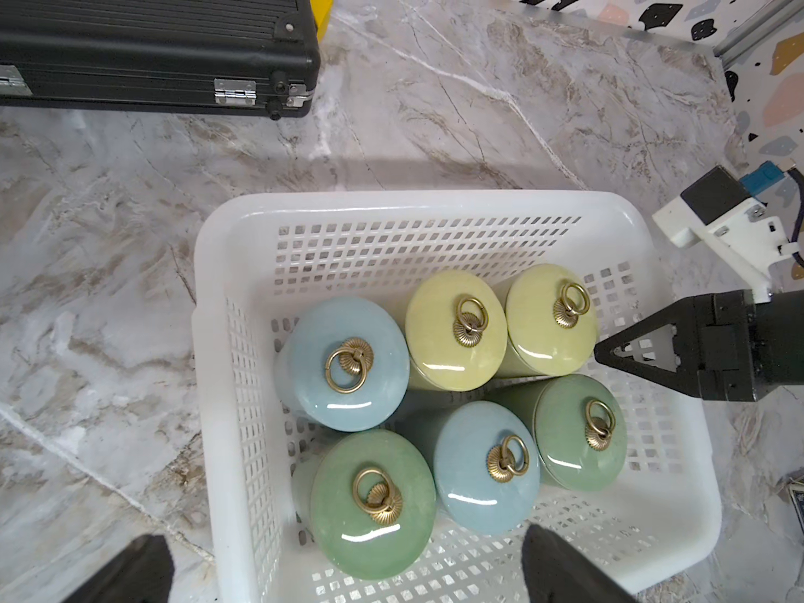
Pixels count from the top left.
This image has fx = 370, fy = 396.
How far are the gripper fingertips from the pale blue tea canister located at (340,373)? A rough figure will do. Answer in a sentence. Answer: That's about 12 centimeters.
To center the gripper's aim on the black case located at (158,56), which vertical direction in the camera picture? Answer in a sentence. Answer: The gripper should go up.
From this vantage point, how far off is the black case? A rough figure will do. Answer in a sentence. Answer: It's about 26 centimeters away.
what's the side-to-side gap from the fingers to the black case
A rough figure will do. Tell me briefly. Answer: 14 centimeters to the left.
Give me the fingertip distance to the basket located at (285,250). A rough figure will do. Answer in a sentence. Answer: It measures 19 centimeters.
